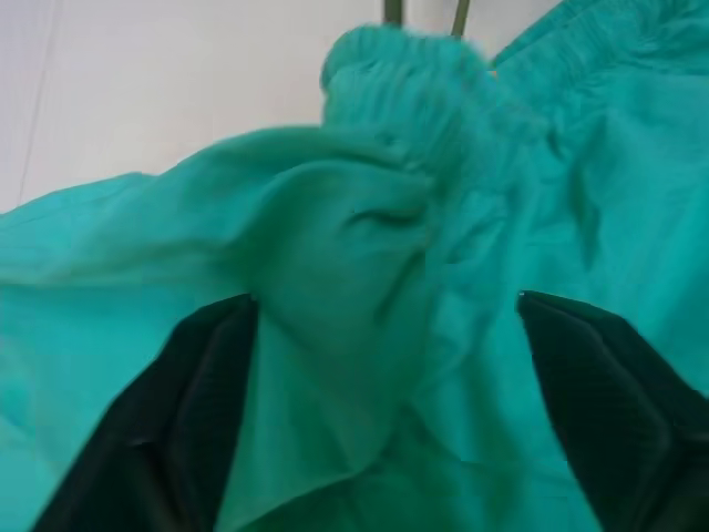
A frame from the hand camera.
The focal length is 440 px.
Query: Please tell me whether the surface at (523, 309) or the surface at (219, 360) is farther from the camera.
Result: the surface at (523, 309)
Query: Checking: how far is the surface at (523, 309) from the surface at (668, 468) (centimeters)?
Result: 4.2 cm
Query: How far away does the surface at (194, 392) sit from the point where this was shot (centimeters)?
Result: 6.6 cm
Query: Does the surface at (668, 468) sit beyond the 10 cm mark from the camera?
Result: no
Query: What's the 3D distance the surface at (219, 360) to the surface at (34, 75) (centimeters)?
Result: 31.4 cm
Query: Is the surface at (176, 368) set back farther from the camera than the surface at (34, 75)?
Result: no
